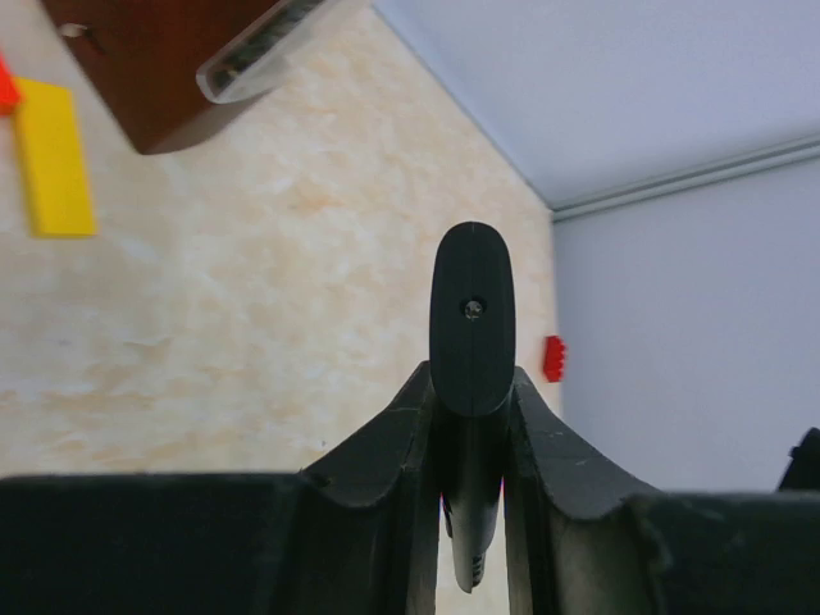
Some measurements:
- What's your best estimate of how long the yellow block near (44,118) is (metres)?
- ~0.076 meters
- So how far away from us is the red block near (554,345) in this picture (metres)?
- ~0.828 meters
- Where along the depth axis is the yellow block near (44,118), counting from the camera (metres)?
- ~0.265 meters
